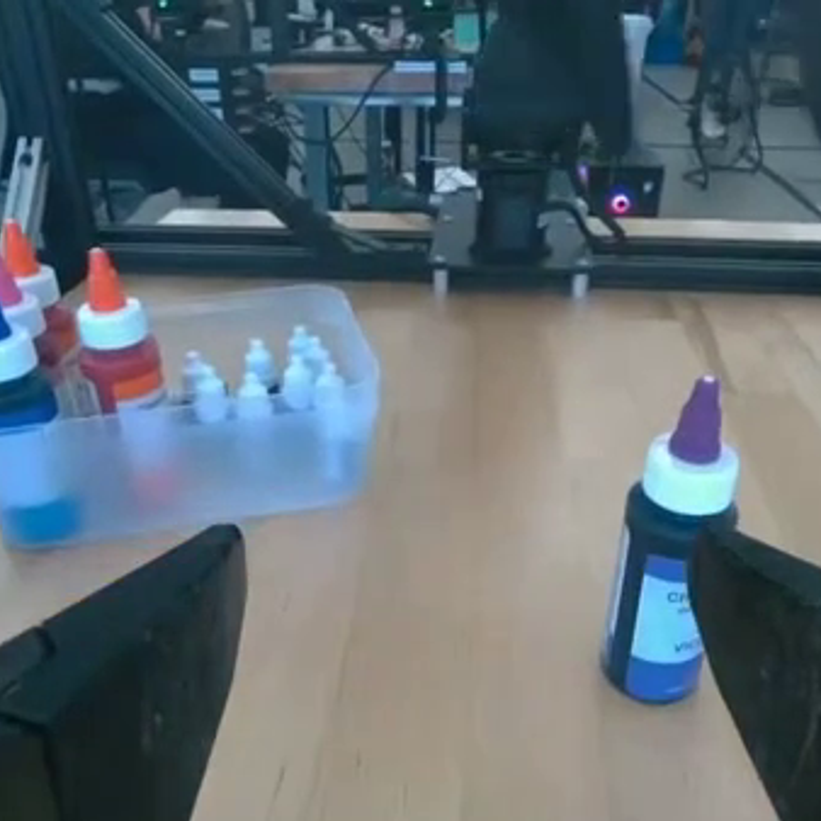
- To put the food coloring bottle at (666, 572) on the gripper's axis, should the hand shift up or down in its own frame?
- It's down.
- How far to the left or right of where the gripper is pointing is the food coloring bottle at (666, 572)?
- Something like 7.1 centimetres to the right.
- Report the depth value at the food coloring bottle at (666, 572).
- Roughly 24.8 centimetres.
